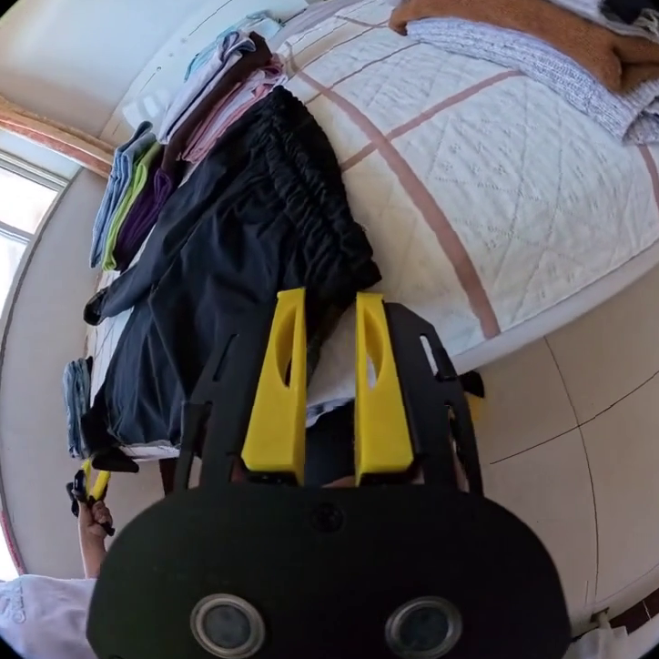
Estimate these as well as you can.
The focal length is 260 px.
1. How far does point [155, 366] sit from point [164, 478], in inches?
About 53.6 inches
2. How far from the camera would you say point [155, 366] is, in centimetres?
About 28.8 centimetres
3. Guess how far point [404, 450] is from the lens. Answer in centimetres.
About 6.2 centimetres
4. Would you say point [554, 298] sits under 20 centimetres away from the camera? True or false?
True
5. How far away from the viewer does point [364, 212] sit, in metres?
About 0.169 metres
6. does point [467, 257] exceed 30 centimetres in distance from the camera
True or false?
False
